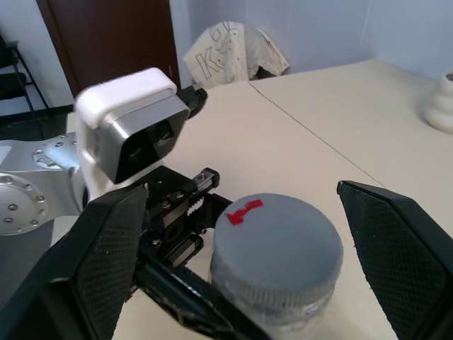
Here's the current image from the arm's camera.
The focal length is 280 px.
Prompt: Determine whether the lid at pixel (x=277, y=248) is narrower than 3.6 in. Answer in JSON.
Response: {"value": true}

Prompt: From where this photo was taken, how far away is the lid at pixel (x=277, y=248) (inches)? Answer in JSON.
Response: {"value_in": 4.1}

